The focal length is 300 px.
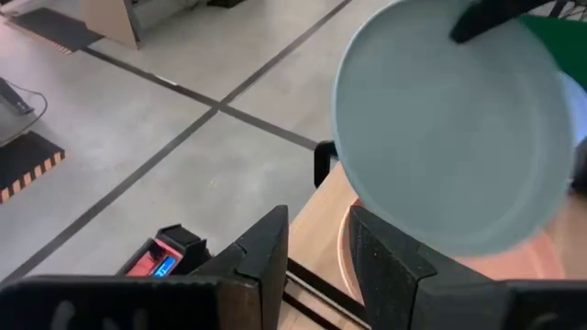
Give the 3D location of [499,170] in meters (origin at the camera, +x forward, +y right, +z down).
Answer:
(0.220, 0.153, 0.002)

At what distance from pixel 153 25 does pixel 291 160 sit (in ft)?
7.57

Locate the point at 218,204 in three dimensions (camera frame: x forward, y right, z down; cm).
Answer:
(154.2, -39.8, 19.4)

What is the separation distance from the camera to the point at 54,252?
4.686 ft

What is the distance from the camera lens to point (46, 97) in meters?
2.28

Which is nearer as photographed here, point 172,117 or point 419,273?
point 419,273

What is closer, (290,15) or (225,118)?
(225,118)

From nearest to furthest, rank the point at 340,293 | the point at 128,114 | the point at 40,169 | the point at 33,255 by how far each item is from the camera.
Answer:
the point at 340,293 → the point at 33,255 → the point at 40,169 → the point at 128,114

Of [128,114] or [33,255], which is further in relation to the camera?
[128,114]

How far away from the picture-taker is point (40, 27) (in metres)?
3.03

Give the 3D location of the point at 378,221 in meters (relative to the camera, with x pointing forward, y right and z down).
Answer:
(0.091, 0.025, 0.016)

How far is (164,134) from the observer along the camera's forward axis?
1.93 meters

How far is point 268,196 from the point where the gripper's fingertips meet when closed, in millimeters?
1460

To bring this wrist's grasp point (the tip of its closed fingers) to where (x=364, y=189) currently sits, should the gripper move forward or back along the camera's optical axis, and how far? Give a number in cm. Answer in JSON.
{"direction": "forward", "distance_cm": 7.6}

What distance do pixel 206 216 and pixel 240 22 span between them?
215.4 centimetres

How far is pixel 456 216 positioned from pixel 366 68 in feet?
0.40

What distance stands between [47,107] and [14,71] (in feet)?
2.55

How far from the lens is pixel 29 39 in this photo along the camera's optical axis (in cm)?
288.5

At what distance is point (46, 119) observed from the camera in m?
2.10

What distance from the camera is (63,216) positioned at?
156.0 cm

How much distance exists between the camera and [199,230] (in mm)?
1453

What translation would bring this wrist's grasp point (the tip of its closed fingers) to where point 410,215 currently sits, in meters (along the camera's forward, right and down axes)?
(0.086, 0.066, 0.013)

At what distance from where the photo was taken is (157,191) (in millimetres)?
1627

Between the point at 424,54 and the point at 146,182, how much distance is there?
5.699 ft

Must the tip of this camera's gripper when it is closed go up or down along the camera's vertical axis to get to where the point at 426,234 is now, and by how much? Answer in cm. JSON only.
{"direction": "down", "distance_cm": 2.5}

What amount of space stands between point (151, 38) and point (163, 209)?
201.3 cm

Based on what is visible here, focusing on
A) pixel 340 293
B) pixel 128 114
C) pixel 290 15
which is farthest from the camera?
pixel 290 15
